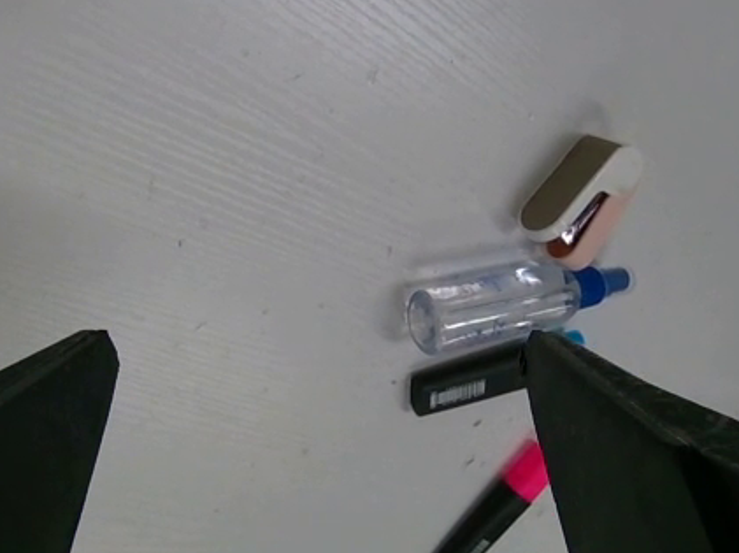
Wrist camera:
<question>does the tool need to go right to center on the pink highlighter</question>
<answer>yes</answer>
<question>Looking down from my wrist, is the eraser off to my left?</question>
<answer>no</answer>
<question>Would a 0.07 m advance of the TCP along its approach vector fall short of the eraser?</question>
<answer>yes</answer>
